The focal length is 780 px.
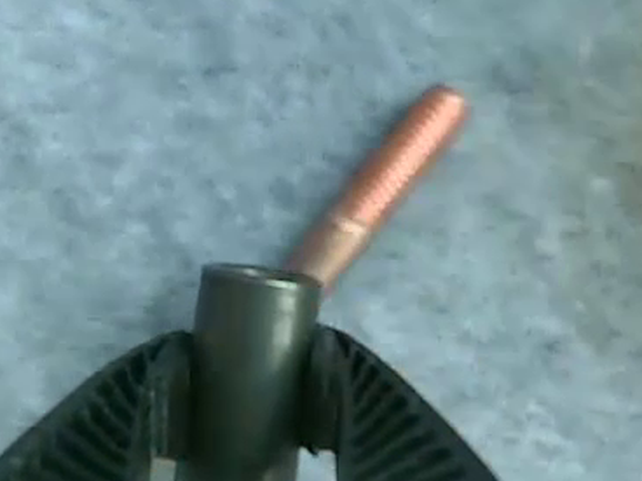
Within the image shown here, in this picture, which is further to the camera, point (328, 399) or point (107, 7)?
point (107, 7)

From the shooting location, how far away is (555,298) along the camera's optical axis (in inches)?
5.63

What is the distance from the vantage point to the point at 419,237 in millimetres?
142

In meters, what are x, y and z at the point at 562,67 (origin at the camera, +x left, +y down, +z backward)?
(-0.043, -0.031, -0.140)

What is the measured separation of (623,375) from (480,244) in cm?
3.5

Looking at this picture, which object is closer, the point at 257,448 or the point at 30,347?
the point at 257,448

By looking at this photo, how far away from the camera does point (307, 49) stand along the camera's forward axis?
0.453ft

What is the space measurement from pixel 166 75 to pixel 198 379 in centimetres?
5.5

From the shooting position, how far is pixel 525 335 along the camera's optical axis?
14.3cm

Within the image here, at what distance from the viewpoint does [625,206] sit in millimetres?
142

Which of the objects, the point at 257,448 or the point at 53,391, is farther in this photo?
the point at 53,391

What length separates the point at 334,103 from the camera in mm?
139

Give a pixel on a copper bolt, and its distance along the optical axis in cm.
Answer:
[389, 178], 13.3 cm

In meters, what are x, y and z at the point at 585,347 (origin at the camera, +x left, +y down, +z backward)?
(-0.047, 0.019, -0.144)

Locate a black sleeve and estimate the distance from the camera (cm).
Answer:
(243, 396), 11.6 cm

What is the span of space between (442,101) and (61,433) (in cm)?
8.0

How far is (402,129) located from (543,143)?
0.03 m

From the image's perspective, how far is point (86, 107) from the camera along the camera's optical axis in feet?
0.45

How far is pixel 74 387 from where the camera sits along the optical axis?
0.467ft
